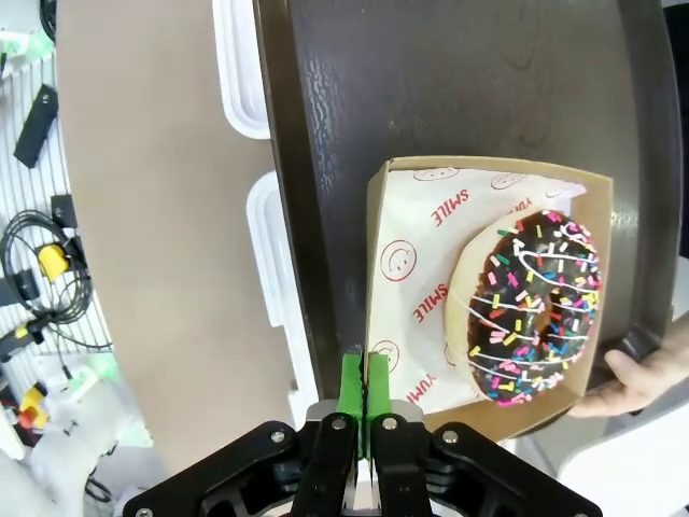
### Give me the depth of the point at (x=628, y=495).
68.7 centimeters.

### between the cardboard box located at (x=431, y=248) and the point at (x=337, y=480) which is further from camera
The cardboard box located at (x=431, y=248).

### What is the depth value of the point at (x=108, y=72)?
38.2 centimeters.

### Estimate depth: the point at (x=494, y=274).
14.3 centimeters.

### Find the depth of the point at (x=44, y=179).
55.0 centimeters.

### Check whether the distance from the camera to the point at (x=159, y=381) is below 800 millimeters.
Yes.

